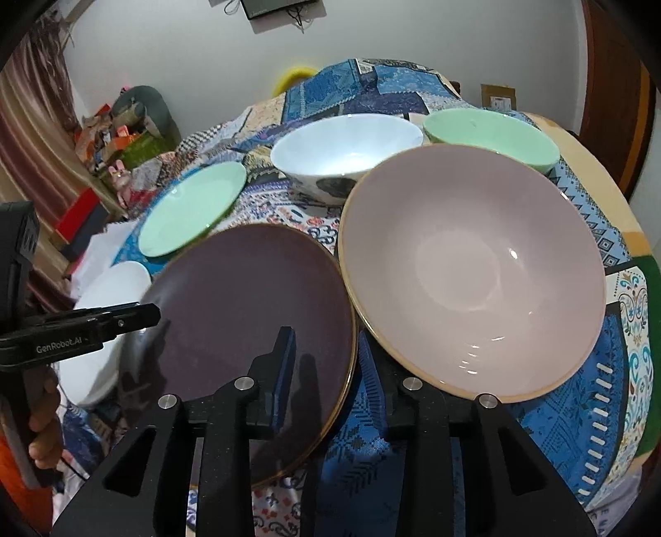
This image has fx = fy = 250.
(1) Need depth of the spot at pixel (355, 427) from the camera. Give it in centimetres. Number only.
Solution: 10.7
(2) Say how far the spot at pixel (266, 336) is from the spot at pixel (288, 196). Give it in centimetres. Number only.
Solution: 15.9
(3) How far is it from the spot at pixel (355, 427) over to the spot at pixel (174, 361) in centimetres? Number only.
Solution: 12.3
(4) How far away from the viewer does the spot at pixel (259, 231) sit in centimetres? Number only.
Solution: 17.3
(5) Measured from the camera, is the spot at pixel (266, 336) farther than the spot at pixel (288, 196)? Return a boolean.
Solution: False
